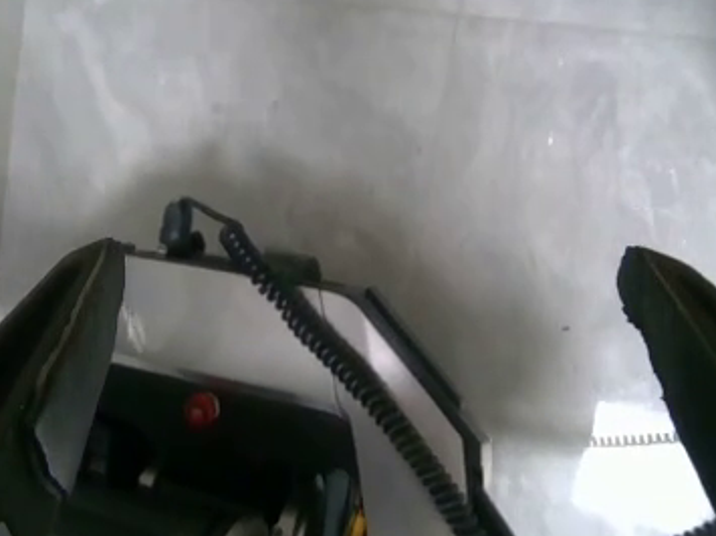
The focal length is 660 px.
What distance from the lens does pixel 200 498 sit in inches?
22.66

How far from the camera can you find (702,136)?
0.638m

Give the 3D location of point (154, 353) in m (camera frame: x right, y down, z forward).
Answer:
(-0.219, 0.093, 0.700)

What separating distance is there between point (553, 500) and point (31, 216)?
0.720m

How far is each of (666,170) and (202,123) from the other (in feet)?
1.629

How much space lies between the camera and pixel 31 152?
82.6 cm

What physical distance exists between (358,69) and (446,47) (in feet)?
0.314

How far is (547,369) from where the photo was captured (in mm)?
698

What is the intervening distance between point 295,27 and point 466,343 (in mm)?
394

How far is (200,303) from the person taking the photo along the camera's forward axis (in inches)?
27.21

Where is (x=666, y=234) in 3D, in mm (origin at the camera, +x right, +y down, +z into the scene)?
(301, -32, 655)

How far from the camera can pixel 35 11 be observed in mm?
796

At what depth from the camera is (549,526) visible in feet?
2.353

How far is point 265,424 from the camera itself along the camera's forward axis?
62.1 centimetres

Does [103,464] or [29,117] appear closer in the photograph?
[103,464]

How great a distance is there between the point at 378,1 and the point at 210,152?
250 millimetres

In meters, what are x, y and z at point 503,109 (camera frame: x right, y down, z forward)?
(0.147, -0.160, 0.677)

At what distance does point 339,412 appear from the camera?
646mm

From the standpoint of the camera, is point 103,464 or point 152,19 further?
point 152,19

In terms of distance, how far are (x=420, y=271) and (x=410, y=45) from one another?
0.238m
